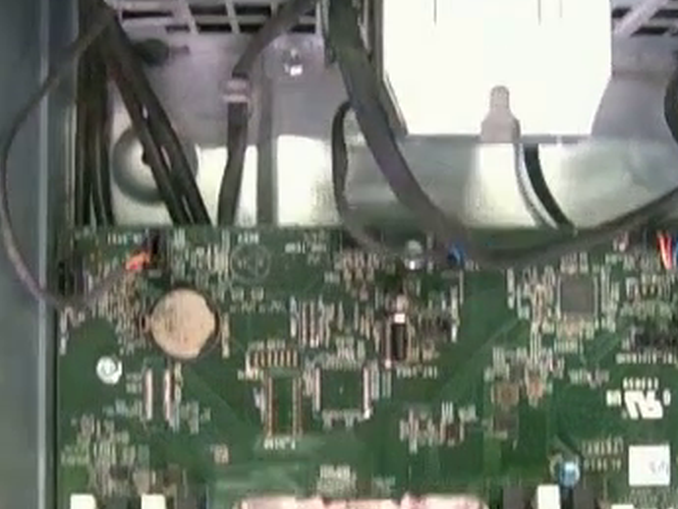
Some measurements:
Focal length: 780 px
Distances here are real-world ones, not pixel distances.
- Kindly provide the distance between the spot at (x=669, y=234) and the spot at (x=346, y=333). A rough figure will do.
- Looks like 0.10 m.
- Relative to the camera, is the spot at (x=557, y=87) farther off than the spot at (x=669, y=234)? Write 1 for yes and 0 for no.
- 0
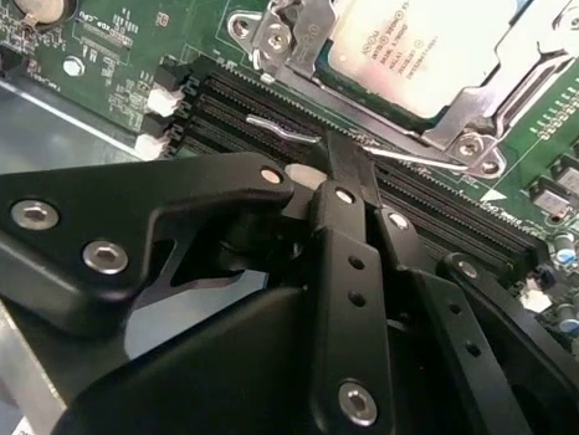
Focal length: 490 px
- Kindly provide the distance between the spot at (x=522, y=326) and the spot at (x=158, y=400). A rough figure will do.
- Looks like 0.08 m.
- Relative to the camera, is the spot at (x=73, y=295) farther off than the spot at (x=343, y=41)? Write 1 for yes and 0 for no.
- 0
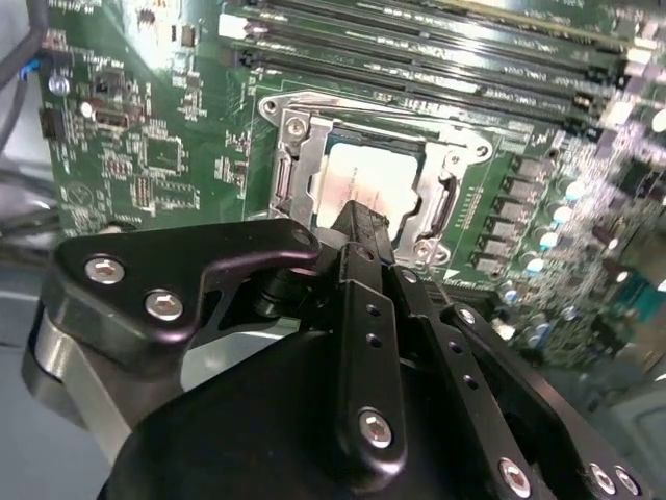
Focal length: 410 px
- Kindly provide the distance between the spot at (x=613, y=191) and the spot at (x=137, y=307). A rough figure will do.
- Looks like 0.21 m.
